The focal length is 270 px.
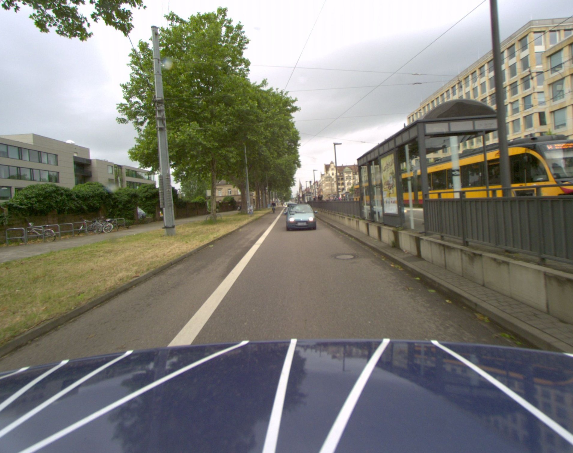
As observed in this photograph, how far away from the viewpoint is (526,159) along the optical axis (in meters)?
12.0

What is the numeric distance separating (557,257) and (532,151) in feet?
40.8

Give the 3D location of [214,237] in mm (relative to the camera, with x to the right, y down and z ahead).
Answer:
(-3441, 458, 13485)

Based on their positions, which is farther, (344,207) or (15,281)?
(344,207)

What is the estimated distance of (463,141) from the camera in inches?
273

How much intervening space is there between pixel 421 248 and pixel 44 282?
337 inches

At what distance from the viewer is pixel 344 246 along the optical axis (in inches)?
373

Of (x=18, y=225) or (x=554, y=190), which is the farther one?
(x=18, y=225)

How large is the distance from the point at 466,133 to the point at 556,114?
4507 cm

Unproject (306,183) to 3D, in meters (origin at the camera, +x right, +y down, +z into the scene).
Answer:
(3.71, -7.54, 47.13)

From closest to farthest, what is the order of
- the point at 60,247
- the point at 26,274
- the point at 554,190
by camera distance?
the point at 26,274
the point at 554,190
the point at 60,247

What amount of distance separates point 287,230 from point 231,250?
19.6 feet

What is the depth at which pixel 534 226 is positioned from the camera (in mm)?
3175

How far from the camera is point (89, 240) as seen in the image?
16.2 meters

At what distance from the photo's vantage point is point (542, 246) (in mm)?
3102

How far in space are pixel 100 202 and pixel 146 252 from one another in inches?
610

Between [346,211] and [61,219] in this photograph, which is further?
[61,219]

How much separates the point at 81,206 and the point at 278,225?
14122 millimetres

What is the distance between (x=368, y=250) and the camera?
27.6 feet

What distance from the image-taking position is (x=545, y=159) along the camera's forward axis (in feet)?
37.2

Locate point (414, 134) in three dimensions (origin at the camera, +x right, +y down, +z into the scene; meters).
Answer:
(2.91, -2.09, 5.92)

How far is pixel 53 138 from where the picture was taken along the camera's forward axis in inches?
2520

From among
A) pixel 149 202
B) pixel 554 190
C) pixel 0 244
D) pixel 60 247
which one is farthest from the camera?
pixel 149 202
